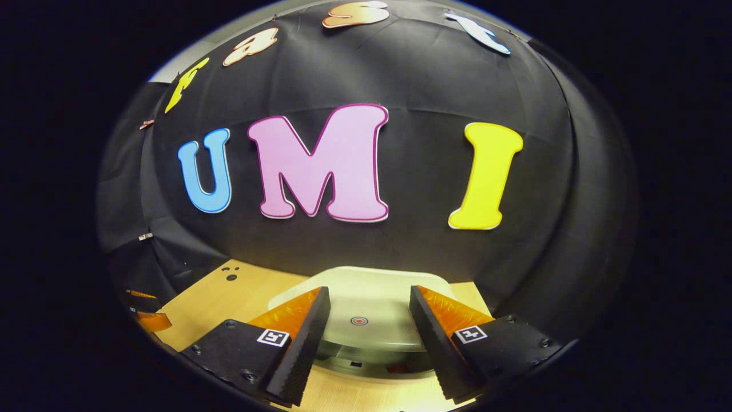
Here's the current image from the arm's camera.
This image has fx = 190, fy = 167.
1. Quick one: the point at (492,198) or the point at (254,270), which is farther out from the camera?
point at (254,270)
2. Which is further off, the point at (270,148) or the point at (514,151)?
point at (270,148)
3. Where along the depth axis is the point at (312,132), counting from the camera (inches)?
13.8
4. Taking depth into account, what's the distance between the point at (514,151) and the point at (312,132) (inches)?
18.0
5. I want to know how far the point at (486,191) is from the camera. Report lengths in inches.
14.0
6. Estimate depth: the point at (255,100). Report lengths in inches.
12.6
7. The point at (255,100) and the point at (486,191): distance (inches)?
24.8
